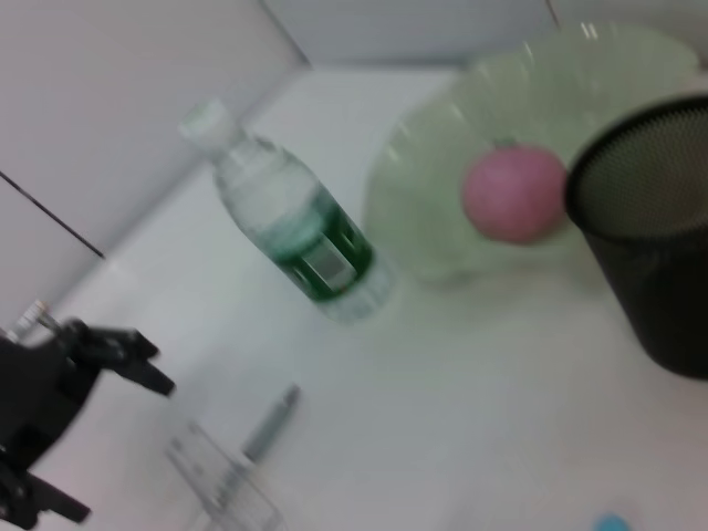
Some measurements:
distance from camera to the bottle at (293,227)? about 41.3 centimeters
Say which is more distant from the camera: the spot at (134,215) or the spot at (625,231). the spot at (134,215)
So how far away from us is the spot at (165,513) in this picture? about 44.6 centimeters
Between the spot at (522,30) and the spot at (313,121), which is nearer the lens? the spot at (522,30)
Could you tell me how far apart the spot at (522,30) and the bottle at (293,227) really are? about 28.4 centimeters
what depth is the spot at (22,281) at about 77.7 centimeters
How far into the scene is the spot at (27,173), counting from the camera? about 75.3 centimeters
